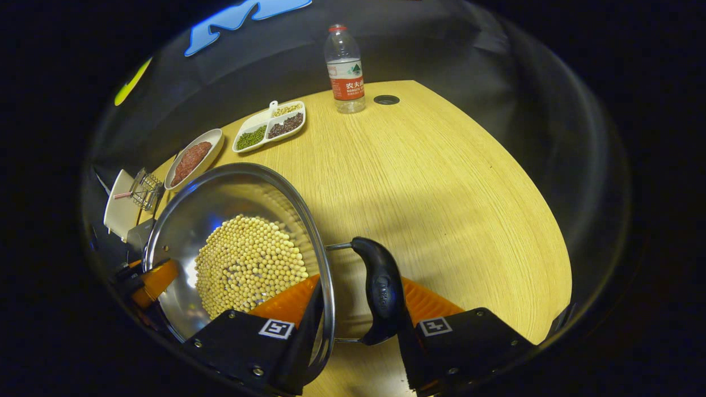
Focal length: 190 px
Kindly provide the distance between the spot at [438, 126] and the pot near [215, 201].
35.7 cm.
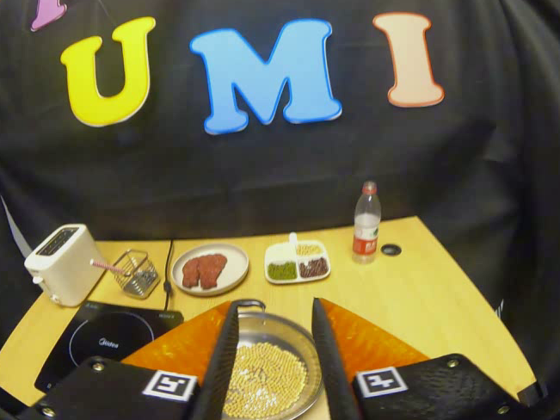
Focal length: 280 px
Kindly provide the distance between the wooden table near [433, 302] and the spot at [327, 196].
41.3 cm.
